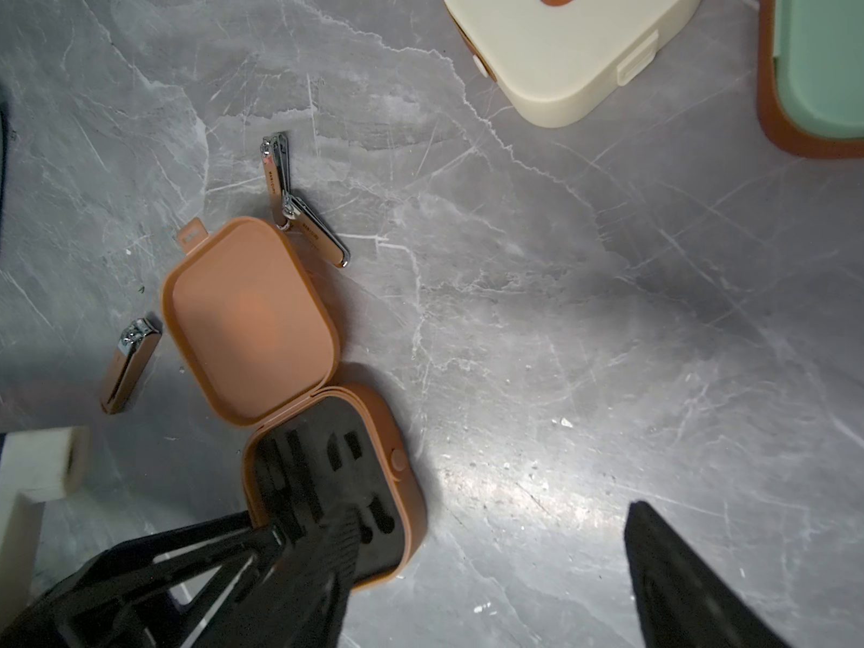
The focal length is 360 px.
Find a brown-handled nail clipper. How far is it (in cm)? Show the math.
Location: (289, 210)
Edge pixels: (261, 145), (322, 255)
Apparent size = √((322 − 261)² + (255 − 145)²) = 126 px
Physical size ≈ 8.0 cm
Depth = focal length × physical size / apparent size = 360 × 8.0 / 126 = 22.9 cm
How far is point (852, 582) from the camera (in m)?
0.16
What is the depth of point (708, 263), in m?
0.17
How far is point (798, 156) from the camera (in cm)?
16.0
